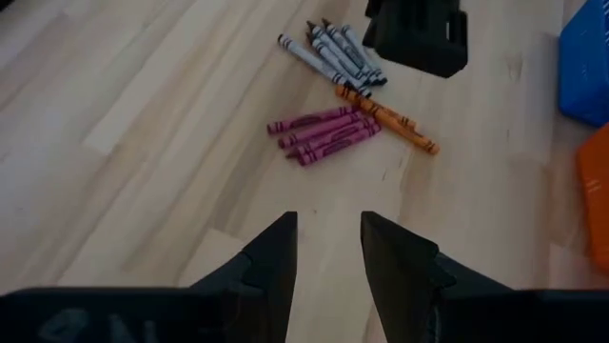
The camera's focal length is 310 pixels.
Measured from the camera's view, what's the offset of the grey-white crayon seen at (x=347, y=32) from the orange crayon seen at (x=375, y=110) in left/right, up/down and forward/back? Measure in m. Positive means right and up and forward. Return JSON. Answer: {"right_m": -0.019, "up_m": 0.089, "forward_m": 0.040}
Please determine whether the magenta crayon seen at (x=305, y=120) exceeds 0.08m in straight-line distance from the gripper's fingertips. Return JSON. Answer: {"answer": true}
